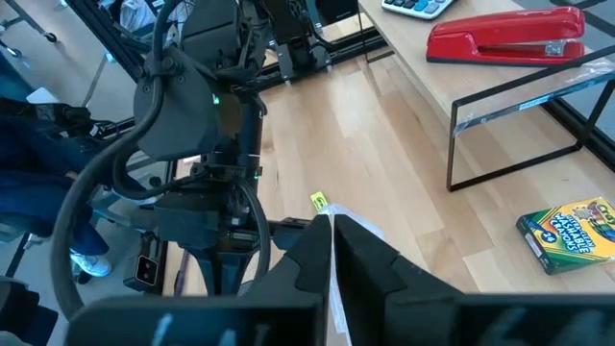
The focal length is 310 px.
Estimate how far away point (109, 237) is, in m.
1.81
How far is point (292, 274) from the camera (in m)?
0.06
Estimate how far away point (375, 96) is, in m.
0.67
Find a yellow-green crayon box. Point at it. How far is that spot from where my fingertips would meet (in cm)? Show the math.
Where the fingertips would meet: pixel (332, 225), depth ≈ 10.9 cm
Yellow-green crayon box: pixel (567, 231), depth ≈ 38.2 cm
Forward = object depth − fingertip depth = 38.2 − 10.9 = 27.3 cm
Right of the fingertips ≈ 31.8 cm
Down from the fingertips ≈ 5.5 cm
Total distance = √(forward² + right² + down²) = √(27.3² + 31.8² + 5.5²) = 42.3 cm
